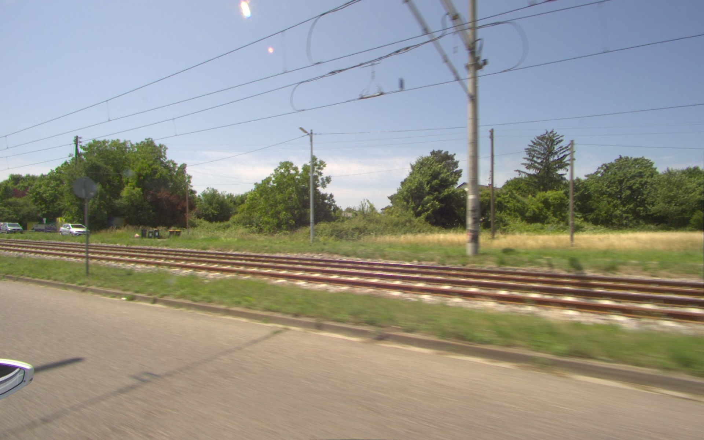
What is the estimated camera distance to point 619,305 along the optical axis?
6.97 m

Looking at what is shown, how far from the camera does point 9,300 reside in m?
7.62

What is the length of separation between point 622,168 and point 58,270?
309ft

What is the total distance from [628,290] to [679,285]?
1.94 metres

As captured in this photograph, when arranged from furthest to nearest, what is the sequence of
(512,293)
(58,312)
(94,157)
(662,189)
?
(662,189)
(94,157)
(512,293)
(58,312)

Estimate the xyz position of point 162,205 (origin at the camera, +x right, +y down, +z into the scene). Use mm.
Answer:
(-24774, -2631, 46911)

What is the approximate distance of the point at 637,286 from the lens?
30.9 feet

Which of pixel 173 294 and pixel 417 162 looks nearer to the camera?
pixel 173 294

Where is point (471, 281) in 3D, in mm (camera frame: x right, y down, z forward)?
(3238, 1422, 9813)

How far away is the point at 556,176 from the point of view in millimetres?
75774

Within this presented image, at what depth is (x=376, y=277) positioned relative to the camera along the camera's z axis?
9.83 m

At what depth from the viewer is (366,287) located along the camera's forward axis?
8315 mm

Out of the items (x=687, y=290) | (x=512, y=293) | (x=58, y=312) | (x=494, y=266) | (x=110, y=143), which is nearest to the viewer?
(x=58, y=312)

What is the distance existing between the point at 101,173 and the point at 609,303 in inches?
2031

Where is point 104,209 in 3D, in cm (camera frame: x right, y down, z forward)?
(-2870, -191, 4167)

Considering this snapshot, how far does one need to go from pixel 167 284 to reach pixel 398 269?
723 centimetres

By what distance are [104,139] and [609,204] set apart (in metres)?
90.7

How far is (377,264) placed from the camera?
13.2 metres

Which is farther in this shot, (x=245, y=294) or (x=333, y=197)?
(x=333, y=197)

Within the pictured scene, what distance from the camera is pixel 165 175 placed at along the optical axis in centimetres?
4941

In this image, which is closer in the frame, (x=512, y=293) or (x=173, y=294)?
(x=173, y=294)

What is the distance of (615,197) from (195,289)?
88.6 m

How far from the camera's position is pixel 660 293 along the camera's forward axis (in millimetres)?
8019
